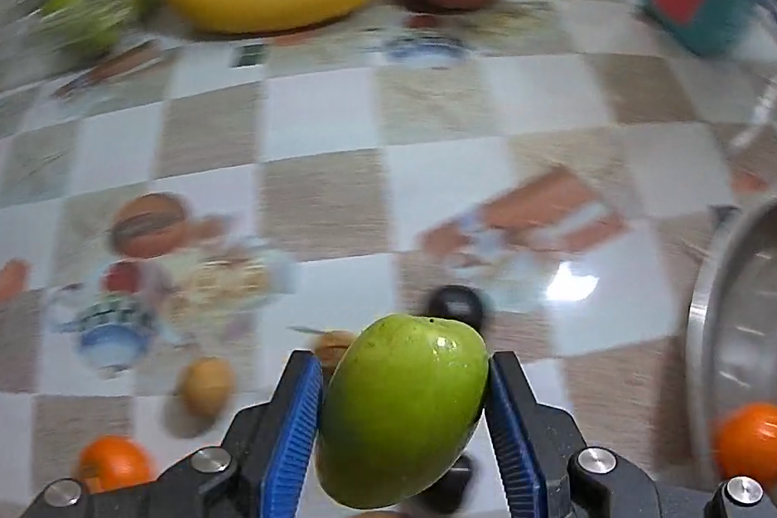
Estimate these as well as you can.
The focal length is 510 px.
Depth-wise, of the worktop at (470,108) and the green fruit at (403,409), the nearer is the green fruit.
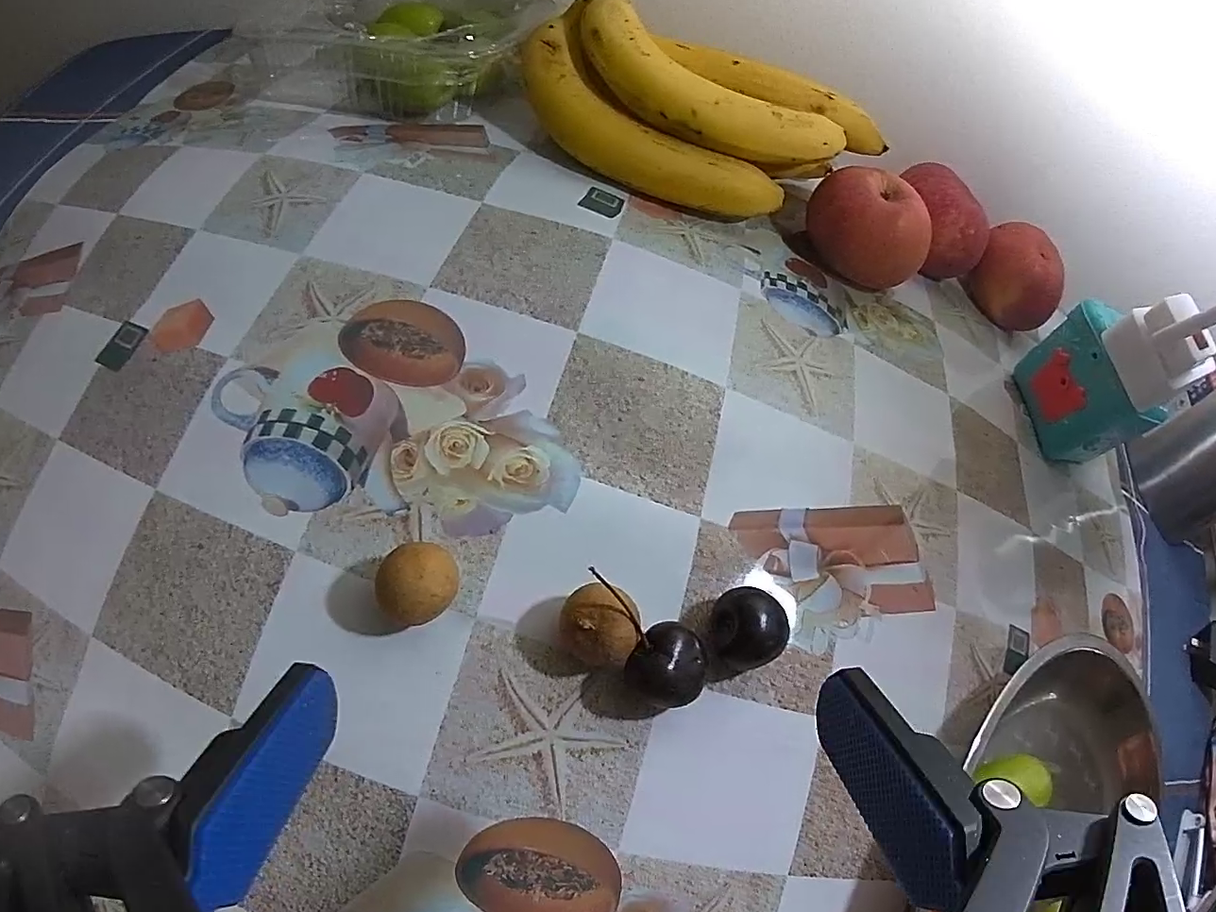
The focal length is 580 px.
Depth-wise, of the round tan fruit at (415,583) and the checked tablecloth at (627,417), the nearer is the round tan fruit.
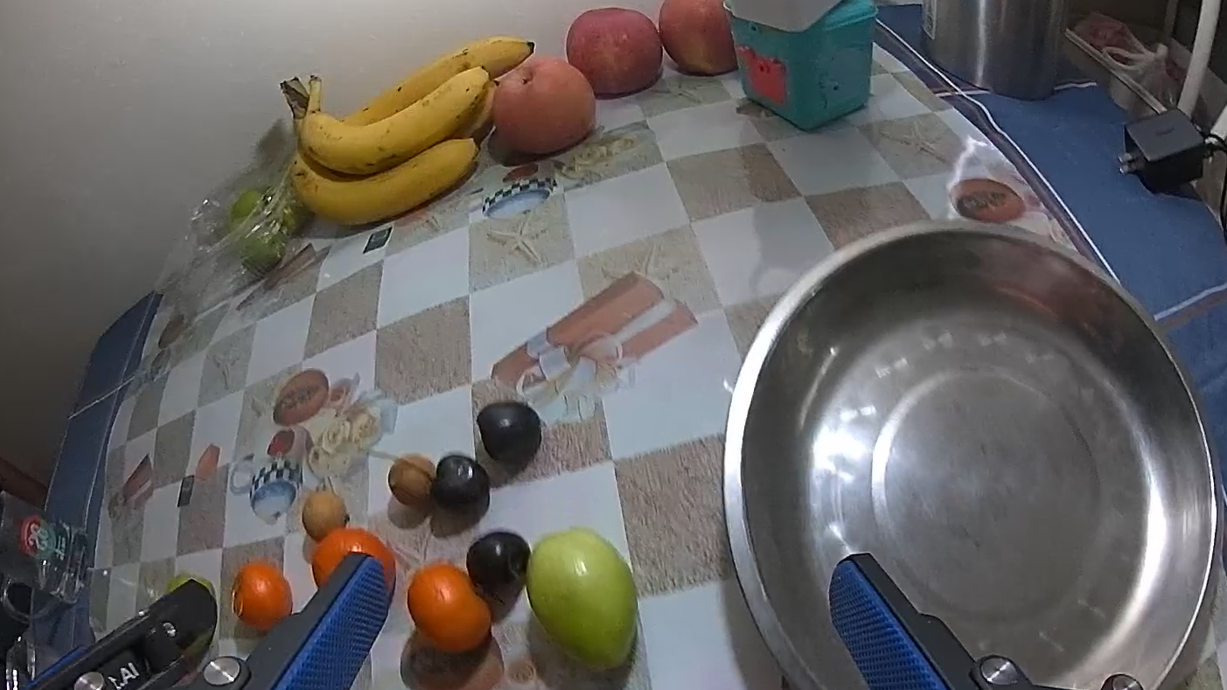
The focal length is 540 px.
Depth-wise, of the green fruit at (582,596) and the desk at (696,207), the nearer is the green fruit.
